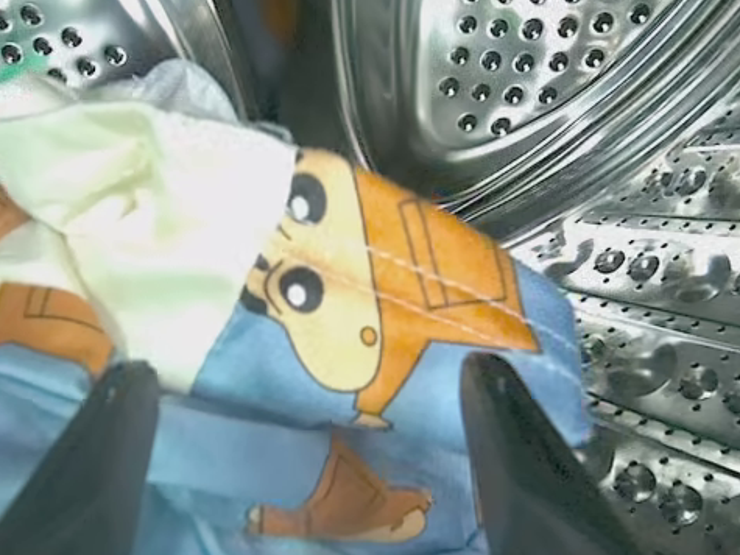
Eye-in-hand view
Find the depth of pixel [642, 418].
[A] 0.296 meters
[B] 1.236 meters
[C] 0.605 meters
[A]
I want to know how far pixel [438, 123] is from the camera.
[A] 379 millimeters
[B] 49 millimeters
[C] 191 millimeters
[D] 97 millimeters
[A]
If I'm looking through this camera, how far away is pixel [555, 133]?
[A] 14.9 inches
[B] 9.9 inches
[A]
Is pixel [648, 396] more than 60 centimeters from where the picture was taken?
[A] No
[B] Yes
[A]
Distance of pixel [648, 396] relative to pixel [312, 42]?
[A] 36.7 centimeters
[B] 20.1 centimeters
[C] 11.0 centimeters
[B]
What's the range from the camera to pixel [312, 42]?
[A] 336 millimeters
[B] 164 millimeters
[A]
